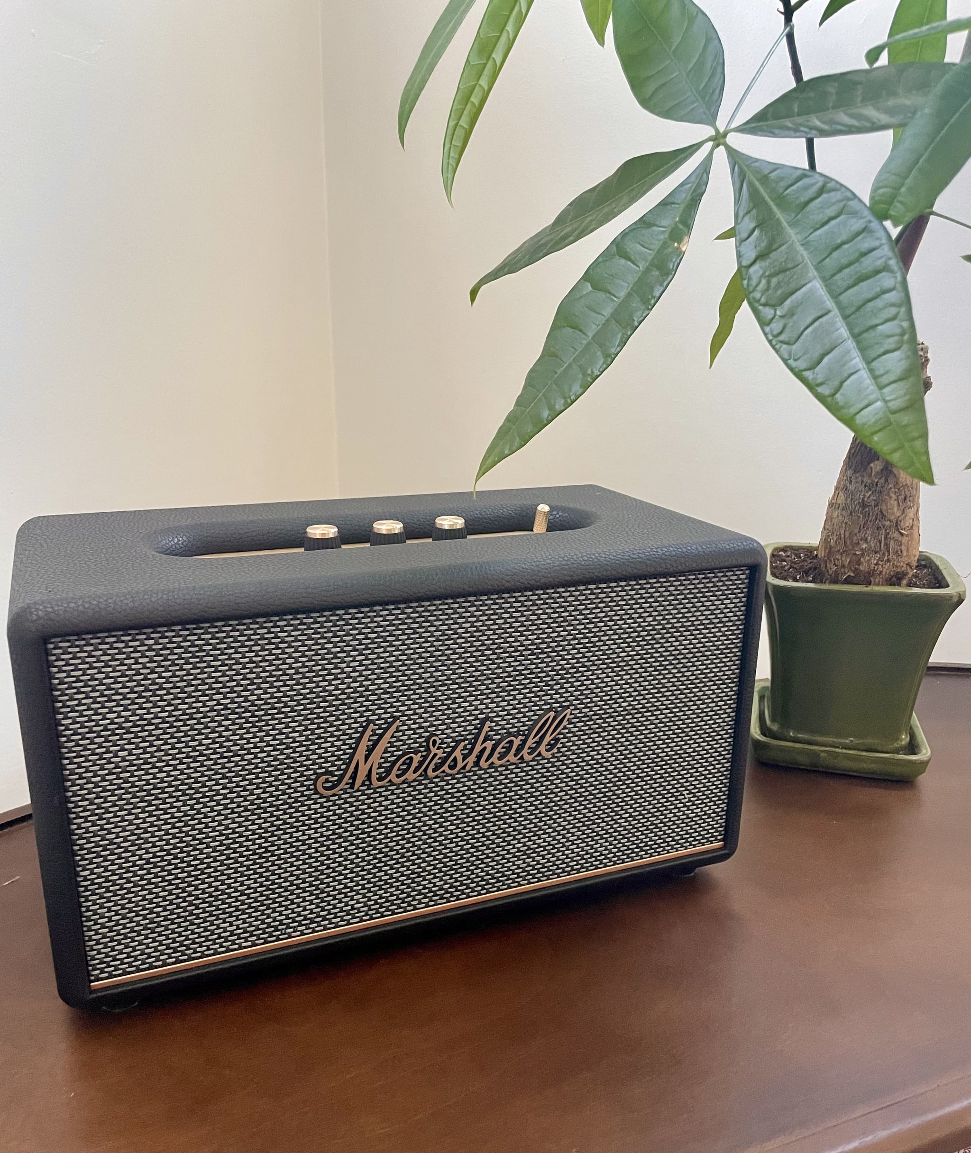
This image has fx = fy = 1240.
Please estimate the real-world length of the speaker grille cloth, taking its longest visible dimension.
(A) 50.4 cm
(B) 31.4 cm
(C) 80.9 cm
(B) 31.4 cm

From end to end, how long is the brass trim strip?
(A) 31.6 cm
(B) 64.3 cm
(A) 31.6 cm

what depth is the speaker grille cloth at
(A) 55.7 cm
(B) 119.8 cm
(A) 55.7 cm

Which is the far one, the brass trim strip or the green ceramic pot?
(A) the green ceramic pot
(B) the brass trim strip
(A) the green ceramic pot

